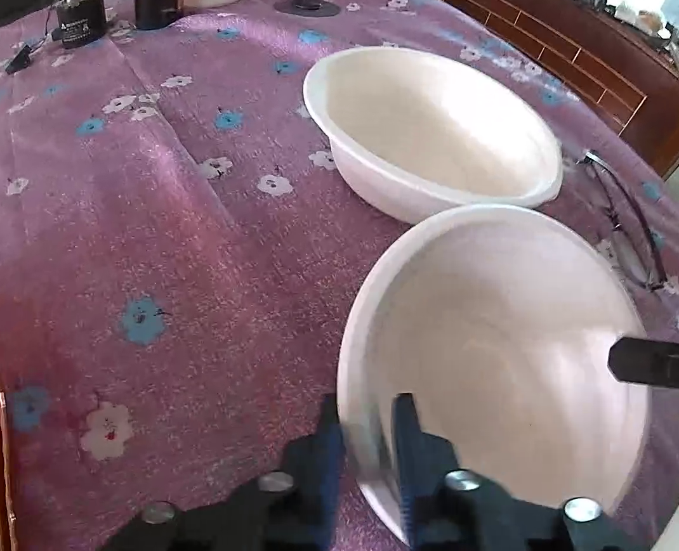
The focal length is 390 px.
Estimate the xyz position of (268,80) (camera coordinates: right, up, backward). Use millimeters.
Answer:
(-58, 155, -281)

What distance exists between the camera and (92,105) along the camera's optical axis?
0.792 ft

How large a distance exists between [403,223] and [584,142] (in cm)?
25.9

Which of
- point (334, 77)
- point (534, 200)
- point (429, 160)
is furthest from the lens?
point (429, 160)

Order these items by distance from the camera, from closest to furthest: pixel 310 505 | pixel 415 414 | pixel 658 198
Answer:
pixel 310 505
pixel 415 414
pixel 658 198

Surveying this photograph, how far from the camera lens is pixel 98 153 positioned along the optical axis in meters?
0.21

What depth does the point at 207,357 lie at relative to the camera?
0.508ft

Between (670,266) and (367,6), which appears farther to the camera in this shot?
(367,6)

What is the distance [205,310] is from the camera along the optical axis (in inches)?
6.56

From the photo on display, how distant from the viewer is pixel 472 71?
0.23 meters

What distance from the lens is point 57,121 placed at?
8.99 inches

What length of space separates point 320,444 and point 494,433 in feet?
0.28

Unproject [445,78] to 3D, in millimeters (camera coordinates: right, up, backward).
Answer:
(71, 139, -241)

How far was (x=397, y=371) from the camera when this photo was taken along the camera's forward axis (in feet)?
0.45

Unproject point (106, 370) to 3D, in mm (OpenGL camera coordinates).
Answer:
(-101, -39, -143)

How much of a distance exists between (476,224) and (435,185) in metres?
0.03

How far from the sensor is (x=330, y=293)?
0.18 metres

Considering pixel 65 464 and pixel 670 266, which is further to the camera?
pixel 670 266

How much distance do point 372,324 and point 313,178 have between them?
5.23 inches

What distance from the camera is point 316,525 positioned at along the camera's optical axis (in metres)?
0.07

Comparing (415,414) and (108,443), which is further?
(108,443)

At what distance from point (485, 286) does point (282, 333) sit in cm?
8.7

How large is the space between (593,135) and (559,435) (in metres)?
0.34
